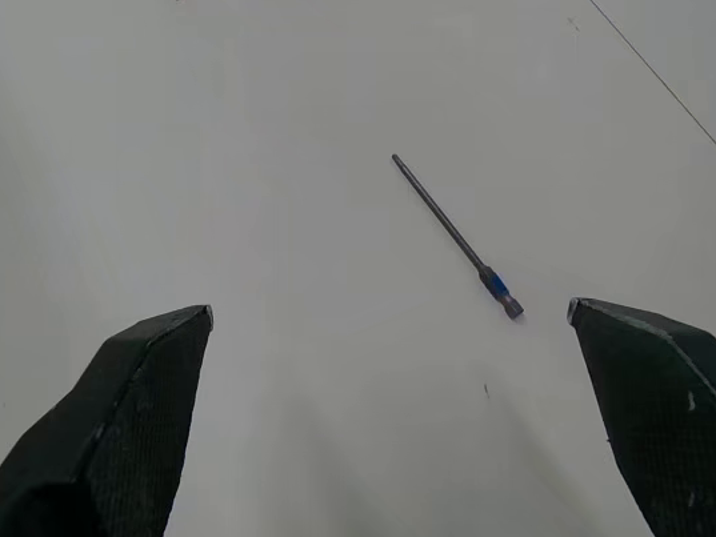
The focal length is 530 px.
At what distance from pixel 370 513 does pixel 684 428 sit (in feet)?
0.415

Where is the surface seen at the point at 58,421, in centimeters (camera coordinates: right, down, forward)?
(-3.6, 1.9, 6.2)

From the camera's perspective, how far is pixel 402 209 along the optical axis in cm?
24.4

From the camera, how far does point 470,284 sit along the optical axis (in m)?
0.231

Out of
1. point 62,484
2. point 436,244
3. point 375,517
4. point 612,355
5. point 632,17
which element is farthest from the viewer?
point 632,17

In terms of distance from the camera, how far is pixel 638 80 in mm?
303

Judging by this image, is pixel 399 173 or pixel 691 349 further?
pixel 399 173

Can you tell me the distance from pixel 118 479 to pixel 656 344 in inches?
2.92

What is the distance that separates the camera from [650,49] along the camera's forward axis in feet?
1.026

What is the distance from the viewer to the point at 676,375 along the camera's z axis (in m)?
0.071

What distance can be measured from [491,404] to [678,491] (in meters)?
0.131

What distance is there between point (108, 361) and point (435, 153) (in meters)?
0.214

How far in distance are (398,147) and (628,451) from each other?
199mm

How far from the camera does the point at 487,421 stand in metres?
0.194

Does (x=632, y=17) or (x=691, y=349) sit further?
(x=632, y=17)

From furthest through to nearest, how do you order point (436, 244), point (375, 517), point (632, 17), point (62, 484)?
point (632, 17), point (436, 244), point (375, 517), point (62, 484)

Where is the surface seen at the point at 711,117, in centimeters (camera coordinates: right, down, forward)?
(19.9, -8.5, 29.7)

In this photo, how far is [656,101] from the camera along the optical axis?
0.298 meters

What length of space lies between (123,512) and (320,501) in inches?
4.65

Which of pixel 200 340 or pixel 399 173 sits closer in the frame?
pixel 200 340

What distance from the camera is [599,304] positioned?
0.096 metres

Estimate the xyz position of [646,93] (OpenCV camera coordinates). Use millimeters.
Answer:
(163, -99, 299)

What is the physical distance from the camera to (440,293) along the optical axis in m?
0.227
